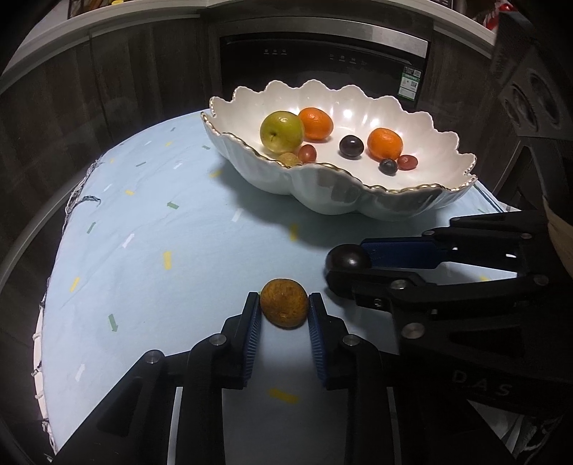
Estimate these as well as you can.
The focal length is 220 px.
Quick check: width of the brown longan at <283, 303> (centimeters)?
approximately 2.5 cm
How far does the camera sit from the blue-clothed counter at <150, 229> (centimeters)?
approximately 15.9 cm
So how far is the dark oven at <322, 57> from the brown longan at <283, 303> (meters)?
approximately 0.591 m
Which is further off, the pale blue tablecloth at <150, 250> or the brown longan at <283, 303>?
the pale blue tablecloth
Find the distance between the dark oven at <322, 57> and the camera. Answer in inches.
approximately 15.9 in
